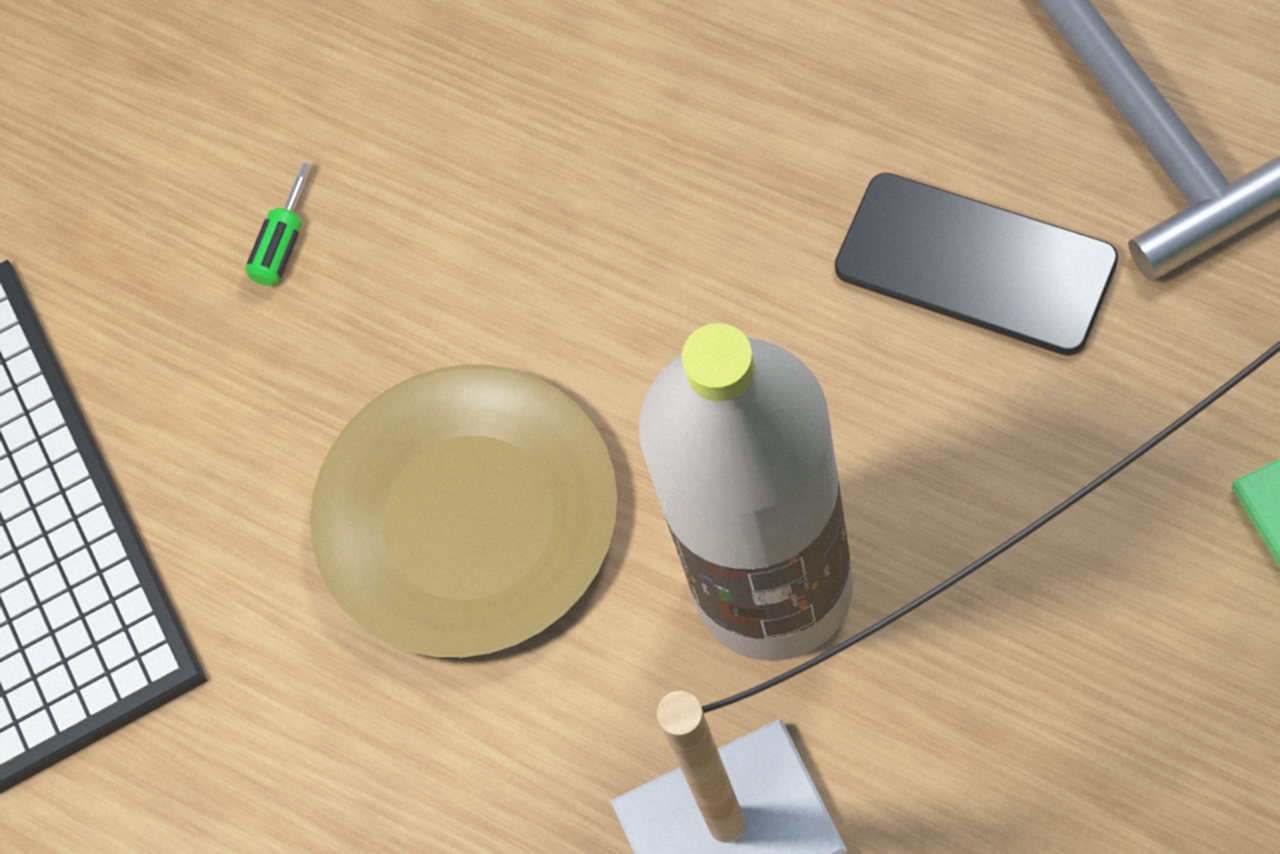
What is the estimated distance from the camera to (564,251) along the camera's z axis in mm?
1408

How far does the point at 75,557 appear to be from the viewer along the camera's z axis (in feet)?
4.447

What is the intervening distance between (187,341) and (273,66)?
0.189 meters

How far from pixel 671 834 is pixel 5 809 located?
1.227 ft

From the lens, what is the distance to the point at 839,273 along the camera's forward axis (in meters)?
1.371

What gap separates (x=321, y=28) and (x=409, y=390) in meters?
0.267

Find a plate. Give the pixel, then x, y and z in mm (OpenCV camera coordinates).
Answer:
(463, 510), at (-100, 47, 1349)

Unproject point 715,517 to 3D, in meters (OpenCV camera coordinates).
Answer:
(0.034, 0.041, 1.091)

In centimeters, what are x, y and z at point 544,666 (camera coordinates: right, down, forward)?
(-5.2, 13.2, 131.2)

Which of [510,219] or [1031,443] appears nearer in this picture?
[1031,443]

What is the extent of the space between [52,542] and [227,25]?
355 mm

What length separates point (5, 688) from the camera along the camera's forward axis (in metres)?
1.331

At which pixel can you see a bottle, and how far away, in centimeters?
[750,492], 107.6 centimeters

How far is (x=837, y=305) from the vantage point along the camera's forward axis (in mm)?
1372

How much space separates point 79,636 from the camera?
1.337 m

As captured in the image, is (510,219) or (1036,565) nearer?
(1036,565)

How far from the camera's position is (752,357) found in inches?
40.64

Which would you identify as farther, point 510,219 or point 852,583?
point 510,219

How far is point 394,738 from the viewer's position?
130.8 cm
